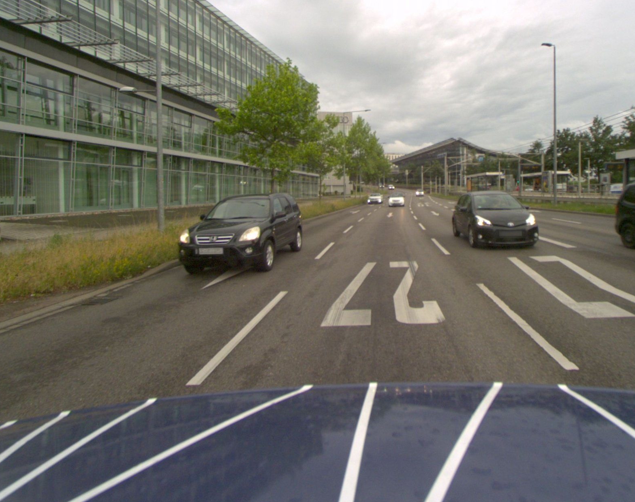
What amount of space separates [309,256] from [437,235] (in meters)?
5.41

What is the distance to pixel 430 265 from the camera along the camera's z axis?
8136 mm

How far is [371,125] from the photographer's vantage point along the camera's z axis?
1901 inches

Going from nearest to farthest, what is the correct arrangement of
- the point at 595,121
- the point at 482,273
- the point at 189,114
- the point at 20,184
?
1. the point at 482,273
2. the point at 20,184
3. the point at 189,114
4. the point at 595,121

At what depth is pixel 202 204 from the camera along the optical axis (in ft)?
110

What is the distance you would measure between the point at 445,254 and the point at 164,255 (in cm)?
724

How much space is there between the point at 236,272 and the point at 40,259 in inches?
185

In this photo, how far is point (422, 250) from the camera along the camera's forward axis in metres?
10.2

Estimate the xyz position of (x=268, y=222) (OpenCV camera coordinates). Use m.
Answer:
(-1.14, -0.74, 9.45)

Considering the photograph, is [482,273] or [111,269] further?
[111,269]

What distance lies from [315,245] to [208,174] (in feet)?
80.5

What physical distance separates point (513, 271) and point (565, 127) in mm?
76507

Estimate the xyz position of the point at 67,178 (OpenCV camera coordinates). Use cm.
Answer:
(-1320, -409, 2194)

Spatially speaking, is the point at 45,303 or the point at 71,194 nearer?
the point at 45,303

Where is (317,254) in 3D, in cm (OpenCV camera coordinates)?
(9, 8, 1062)

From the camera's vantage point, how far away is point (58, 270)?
7.75 meters

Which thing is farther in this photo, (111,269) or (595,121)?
(595,121)

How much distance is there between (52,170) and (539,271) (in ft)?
80.6

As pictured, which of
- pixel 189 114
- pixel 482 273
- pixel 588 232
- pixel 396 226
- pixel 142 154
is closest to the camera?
pixel 482 273

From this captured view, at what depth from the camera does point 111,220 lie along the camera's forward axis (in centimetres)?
2085

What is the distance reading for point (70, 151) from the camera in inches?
848

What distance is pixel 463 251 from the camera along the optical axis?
9.75m

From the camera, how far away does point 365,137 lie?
155 feet
